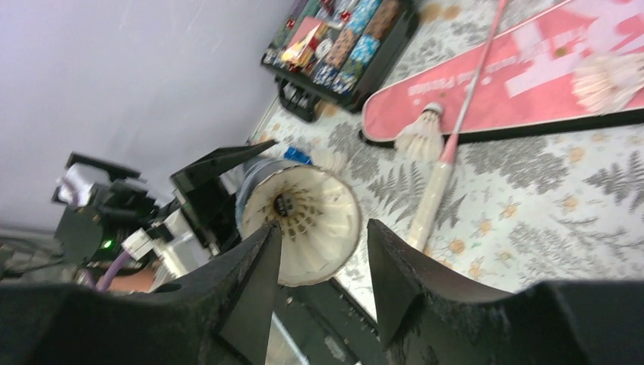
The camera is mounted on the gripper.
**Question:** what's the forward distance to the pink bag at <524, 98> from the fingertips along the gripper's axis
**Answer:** 0.270m

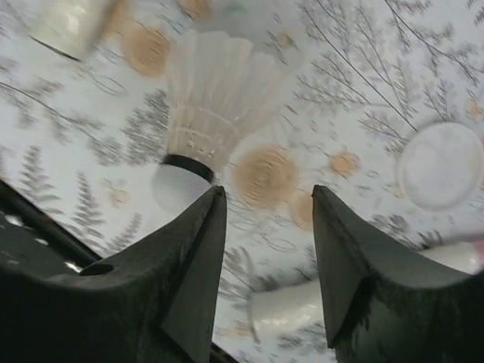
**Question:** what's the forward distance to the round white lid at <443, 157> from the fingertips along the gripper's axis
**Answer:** 0.093m

